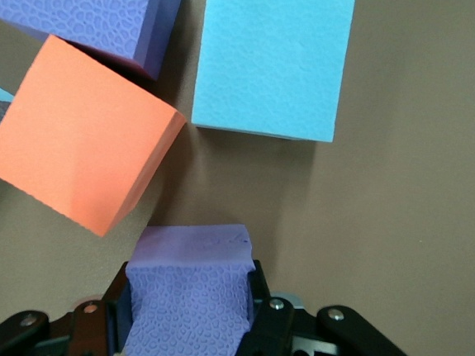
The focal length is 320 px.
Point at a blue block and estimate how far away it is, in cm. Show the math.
Position in the image: (275, 37)
Opposite edges: (201, 49), (342, 69)
Size in the image = sqrt((342 - 201)**2 + (69 - 49)**2) = 142 px
Physical size ~ 5.7 cm
Depth = focal length * physical size / size in the image = 320 * 5.7 / 142 = 12.8 cm
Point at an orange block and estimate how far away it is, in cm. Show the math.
Position in the image: (83, 139)
Opposite edges: (43, 201), (118, 76)
Size in the image = sqrt((118 - 43)**2 + (201 - 76)**2) = 146 px
Physical size ~ 6.0 cm
Depth = focal length * physical size / size in the image = 320 * 6.0 / 146 = 13.2 cm
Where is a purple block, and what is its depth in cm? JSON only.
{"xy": [186, 271], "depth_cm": 13.5}
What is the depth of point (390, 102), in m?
0.189
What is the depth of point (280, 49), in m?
0.127
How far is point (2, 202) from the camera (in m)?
0.189
